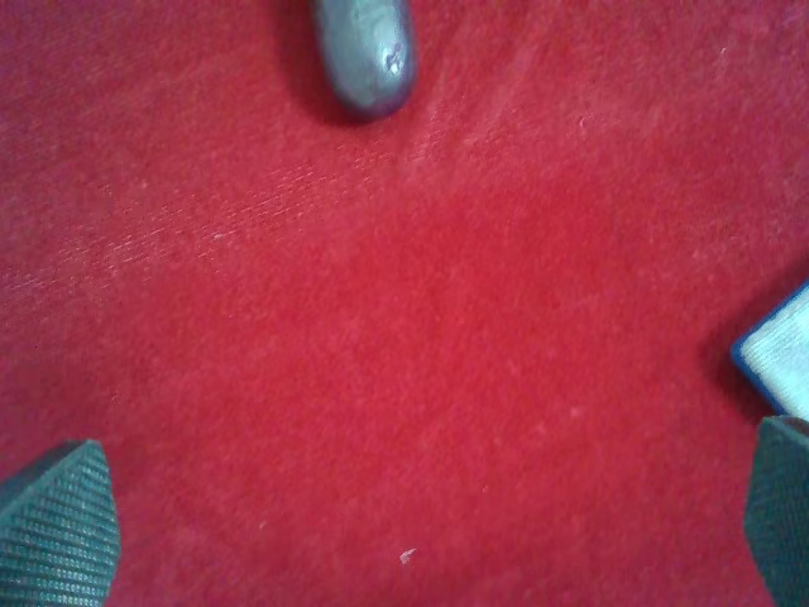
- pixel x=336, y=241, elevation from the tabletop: 0.000 m.
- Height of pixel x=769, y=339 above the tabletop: 0.023 m.
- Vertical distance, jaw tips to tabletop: 0.234 m.
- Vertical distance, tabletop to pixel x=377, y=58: 0.037 m.
